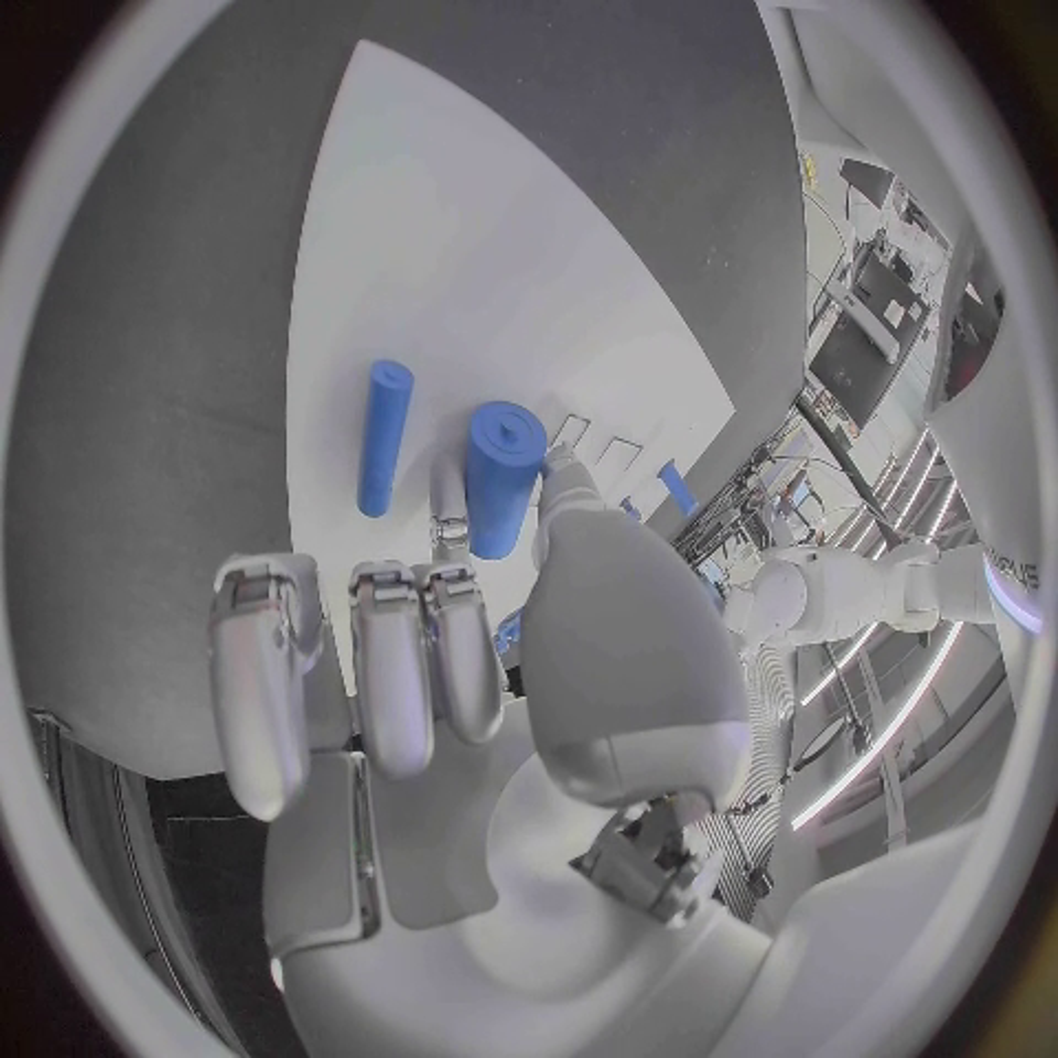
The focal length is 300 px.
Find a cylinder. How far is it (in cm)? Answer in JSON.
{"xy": [391, 384], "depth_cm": 8.4}
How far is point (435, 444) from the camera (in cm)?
12.3
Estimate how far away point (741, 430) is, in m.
0.361
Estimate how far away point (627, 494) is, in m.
0.260
